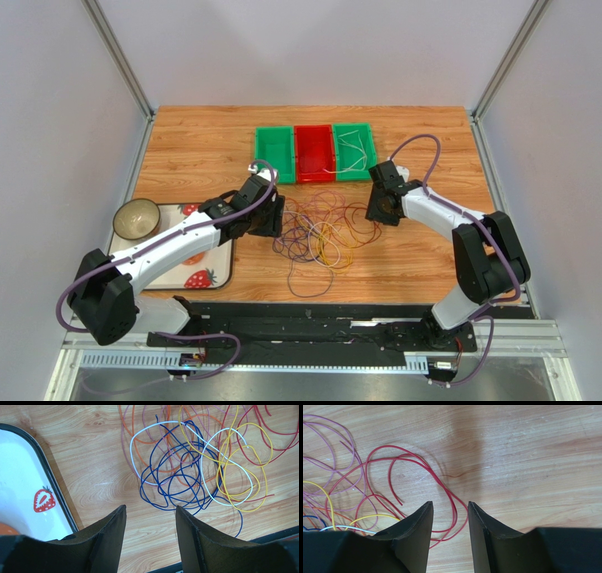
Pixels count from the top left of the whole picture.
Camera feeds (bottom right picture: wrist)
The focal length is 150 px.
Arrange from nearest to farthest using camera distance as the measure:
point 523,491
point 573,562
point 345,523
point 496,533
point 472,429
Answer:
point 573,562 → point 496,533 → point 472,429 → point 523,491 → point 345,523

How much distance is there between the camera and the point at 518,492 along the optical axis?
16.0 cm

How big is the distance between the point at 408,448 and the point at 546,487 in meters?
0.148

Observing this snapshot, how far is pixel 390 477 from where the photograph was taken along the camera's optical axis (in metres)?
0.166

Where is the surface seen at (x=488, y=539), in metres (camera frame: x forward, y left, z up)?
(0.066, -0.017, -0.022)

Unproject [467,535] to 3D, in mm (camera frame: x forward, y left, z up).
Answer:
(190, -21, -59)

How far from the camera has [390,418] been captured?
0.462 feet

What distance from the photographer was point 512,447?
0.467ft

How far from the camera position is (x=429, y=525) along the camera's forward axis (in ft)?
0.406

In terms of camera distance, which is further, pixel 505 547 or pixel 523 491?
pixel 523 491

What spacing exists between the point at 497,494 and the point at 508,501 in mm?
15

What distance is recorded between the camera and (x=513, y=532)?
73 mm

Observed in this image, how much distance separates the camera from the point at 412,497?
0.572 feet

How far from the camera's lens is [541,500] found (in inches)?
6.38

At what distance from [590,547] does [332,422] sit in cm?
20.1

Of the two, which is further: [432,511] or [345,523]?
[345,523]

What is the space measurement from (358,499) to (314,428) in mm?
83
